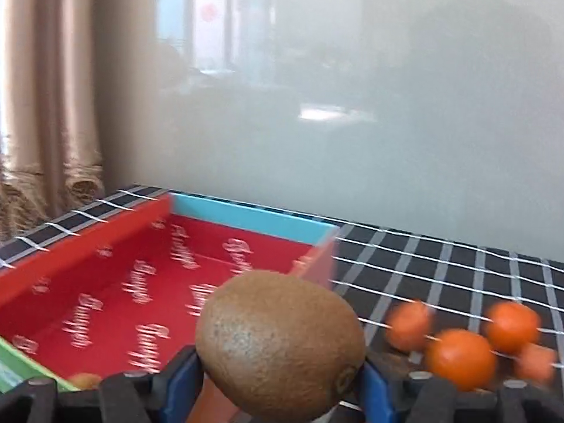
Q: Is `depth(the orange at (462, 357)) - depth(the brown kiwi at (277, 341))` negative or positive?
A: positive
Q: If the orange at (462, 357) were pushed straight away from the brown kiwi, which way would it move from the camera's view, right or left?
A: right
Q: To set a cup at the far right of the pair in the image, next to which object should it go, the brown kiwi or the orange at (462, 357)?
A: the orange
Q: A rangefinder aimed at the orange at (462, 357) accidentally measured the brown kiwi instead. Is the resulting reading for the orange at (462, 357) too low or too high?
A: too low
